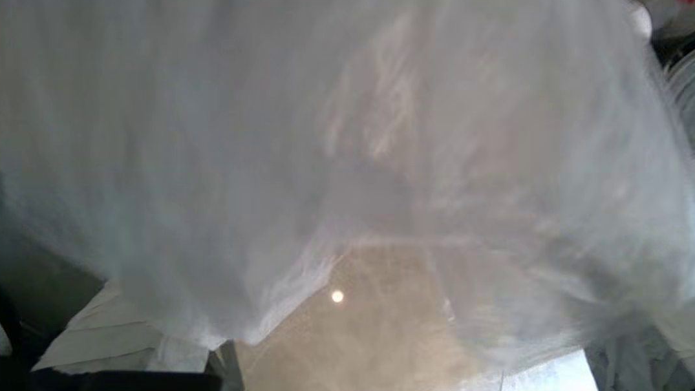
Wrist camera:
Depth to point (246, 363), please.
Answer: 57.3 centimetres
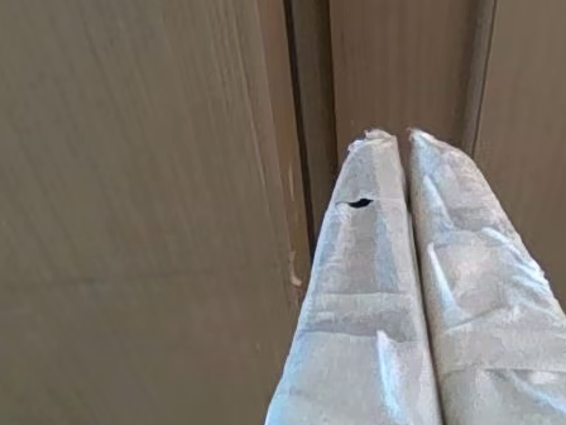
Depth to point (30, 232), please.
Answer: 32.5 centimetres
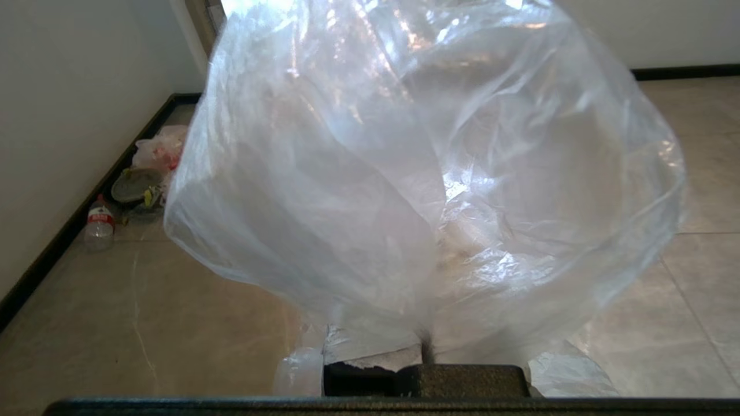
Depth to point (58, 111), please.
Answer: 103.6 centimetres
